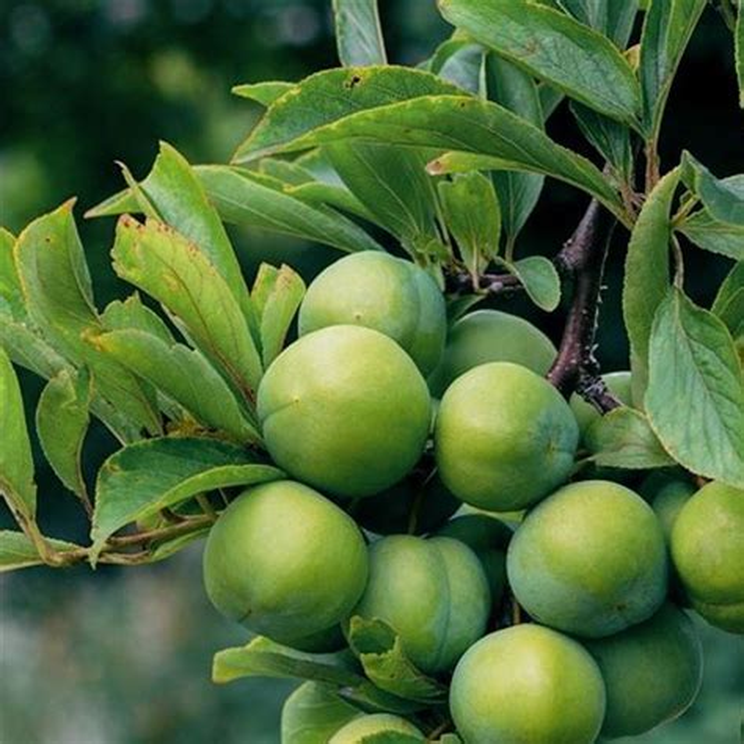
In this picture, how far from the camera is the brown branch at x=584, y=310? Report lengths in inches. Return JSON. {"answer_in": 23.7}
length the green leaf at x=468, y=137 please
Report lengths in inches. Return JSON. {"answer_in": 2.9}
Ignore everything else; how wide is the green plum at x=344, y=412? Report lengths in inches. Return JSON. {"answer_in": 1.5}
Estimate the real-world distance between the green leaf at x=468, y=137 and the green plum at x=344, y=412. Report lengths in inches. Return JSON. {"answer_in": 2.6}
